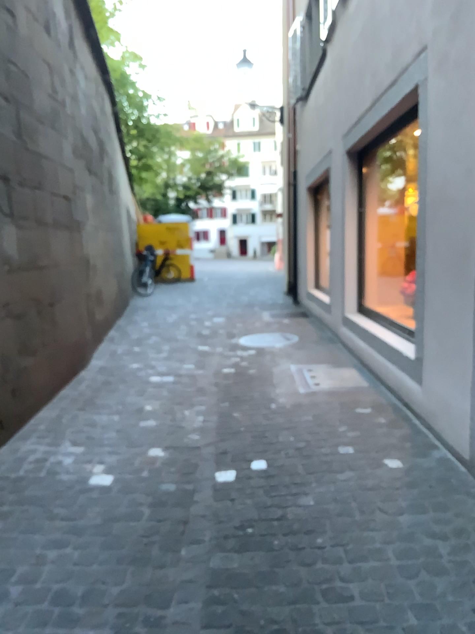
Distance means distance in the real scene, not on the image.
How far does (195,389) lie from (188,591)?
246cm

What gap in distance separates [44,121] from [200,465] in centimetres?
317

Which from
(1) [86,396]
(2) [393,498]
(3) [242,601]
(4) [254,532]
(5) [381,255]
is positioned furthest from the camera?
(5) [381,255]

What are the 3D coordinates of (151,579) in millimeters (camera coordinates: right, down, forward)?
(-312, 983, 1955)

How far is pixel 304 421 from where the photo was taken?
3475 millimetres

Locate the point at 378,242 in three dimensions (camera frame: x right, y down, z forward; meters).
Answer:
(1.24, -0.59, 4.66)

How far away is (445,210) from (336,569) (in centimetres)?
187

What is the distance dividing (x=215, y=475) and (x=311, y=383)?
1711 mm

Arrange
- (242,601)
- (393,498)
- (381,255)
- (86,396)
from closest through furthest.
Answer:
(242,601) → (393,498) → (86,396) → (381,255)

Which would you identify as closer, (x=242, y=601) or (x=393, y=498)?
(x=242, y=601)

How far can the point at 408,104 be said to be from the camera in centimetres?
351

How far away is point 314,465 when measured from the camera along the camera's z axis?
2.81 metres

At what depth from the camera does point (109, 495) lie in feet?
8.45

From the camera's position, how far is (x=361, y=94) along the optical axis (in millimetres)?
4605

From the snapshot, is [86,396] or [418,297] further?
[86,396]

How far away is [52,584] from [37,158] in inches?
126

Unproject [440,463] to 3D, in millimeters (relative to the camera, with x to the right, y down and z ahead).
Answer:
(1034, 776, 2717)

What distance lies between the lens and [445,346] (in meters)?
2.89

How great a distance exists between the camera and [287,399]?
396cm

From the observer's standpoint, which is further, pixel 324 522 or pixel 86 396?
pixel 86 396

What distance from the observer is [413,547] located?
2059 millimetres

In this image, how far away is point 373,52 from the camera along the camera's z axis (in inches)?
163

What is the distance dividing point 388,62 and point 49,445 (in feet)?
11.0
